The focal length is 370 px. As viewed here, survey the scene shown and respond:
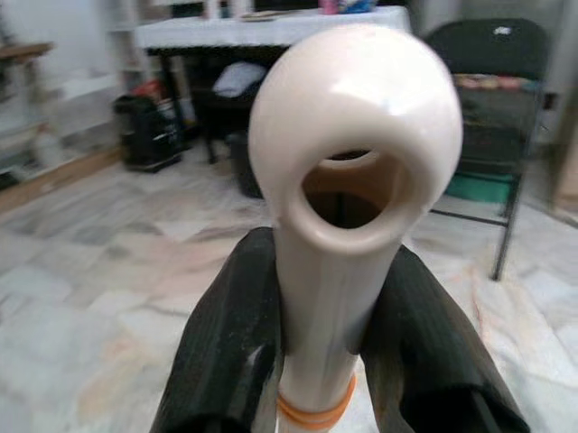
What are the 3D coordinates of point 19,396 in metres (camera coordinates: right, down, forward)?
(-0.705, 0.474, 0.960)

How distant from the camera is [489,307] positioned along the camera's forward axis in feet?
3.62

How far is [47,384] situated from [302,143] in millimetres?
1216

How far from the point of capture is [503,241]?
118.1 cm

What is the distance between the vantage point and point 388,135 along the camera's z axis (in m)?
0.07

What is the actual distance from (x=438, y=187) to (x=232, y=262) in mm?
43

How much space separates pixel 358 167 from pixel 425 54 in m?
0.03

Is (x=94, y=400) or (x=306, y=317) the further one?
(x=94, y=400)

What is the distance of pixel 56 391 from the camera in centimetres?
96.3

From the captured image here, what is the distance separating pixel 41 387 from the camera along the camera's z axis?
97.6cm

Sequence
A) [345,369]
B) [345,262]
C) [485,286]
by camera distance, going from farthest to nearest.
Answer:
1. [485,286]
2. [345,369]
3. [345,262]

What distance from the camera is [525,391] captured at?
89.6 cm

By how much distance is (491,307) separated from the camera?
110.2 cm

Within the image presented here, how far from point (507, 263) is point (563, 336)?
0.30 metres

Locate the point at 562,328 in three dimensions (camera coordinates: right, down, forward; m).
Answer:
(0.758, 0.320, 1.024)

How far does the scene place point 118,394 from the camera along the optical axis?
0.94 meters

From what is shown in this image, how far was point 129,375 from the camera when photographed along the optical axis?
987 millimetres

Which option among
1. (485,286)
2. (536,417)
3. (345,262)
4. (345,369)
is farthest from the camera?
(485,286)

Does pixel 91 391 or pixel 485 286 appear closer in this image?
pixel 91 391

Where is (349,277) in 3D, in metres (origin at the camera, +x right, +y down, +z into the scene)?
(0.010, 0.011, 0.062)

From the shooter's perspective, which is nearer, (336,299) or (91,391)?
(336,299)

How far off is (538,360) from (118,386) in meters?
1.10
